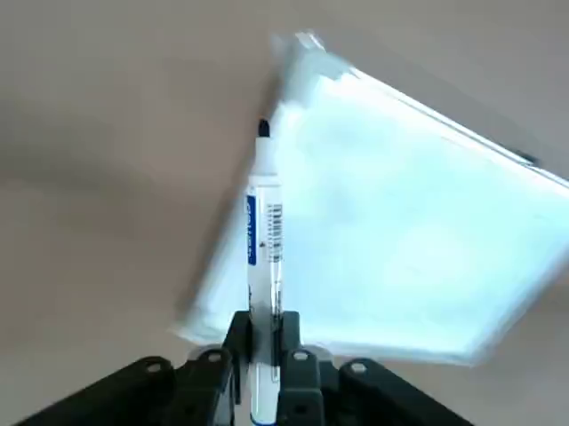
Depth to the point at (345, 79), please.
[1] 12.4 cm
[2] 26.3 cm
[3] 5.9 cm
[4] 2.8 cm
[2] 26.3 cm
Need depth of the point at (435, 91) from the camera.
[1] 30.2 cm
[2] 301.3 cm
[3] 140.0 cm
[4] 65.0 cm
[1] 30.2 cm
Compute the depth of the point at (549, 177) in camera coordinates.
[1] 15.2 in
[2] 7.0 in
[1] 15.2 in
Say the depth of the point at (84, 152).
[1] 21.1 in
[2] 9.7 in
[2] 9.7 in
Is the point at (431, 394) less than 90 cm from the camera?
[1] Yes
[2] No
[1] Yes
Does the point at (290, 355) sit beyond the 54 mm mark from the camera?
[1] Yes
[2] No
[1] Yes
